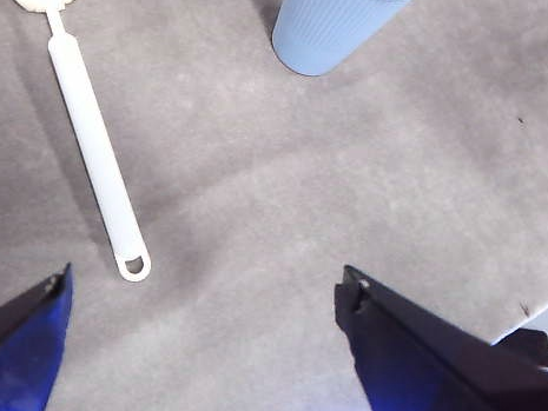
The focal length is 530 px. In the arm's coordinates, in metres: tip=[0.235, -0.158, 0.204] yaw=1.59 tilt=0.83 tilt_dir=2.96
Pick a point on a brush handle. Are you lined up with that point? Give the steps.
Brush handle: at (129, 246)
Spot straight below the gripper: (133, 371)
Offset right in the picture ≈ -0.008 m
Offset up in the picture ≈ 0.069 m
Picture right, in the arm's axes = (cos(yaw), sin(yaw)) = (cos(1.59), sin(1.59)) = (-0.019, 1.000)
Picture up, in the arm's axes = (-sin(yaw), cos(yaw)) = (-1.000, -0.019)
Move = offset right · picture right + offset up · picture up = -0.008 · (-0.019, 1.000) + 0.069 · (-1.000, -0.019) = (-0.069, -0.009) m
Target = tip + move = (0.235, -0.158) + (-0.069, -0.009) = (0.166, -0.167) m
Distance to move = √((-0.069)² + (-0.009)²) = 0.070 m
Lined up (within 0.02 m)? 0.070 ≥ 0.02, so no
